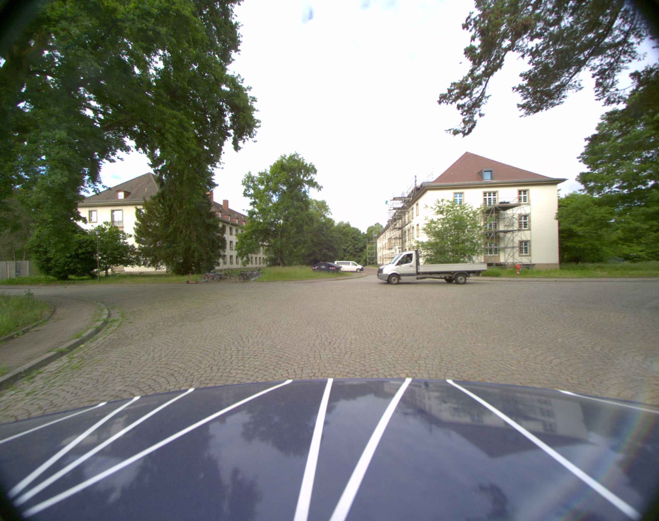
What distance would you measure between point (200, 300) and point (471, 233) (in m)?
27.1

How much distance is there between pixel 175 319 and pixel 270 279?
47.6ft

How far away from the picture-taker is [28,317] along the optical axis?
7.56 m

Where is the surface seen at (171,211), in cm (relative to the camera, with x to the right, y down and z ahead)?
(-1816, -587, 2642)

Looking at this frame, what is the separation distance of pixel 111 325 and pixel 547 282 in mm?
25955

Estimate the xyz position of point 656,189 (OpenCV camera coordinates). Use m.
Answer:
(29.64, -6.69, 21.06)

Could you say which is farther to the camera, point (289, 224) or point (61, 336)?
point (289, 224)

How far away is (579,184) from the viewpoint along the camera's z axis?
27.2 m

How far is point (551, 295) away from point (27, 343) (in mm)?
18707

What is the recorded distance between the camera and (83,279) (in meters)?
27.3

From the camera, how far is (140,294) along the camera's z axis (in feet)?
48.5

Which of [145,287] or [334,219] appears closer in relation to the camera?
[145,287]

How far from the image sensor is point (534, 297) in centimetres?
1079

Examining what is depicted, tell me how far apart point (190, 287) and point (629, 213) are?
38.6 m

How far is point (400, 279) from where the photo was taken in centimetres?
1549

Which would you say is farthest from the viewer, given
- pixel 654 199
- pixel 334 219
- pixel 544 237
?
pixel 334 219

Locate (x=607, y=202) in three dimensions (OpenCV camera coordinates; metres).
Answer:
(25.77, -5.58, 21.53)

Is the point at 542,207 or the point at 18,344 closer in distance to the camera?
the point at 18,344

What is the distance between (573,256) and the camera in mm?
44753

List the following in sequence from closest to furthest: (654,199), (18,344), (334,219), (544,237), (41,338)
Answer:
(18,344) → (41,338) → (654,199) → (544,237) → (334,219)

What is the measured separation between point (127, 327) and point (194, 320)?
1.78m

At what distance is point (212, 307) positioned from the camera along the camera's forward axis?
9441 millimetres

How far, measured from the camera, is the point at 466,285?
15.8 meters
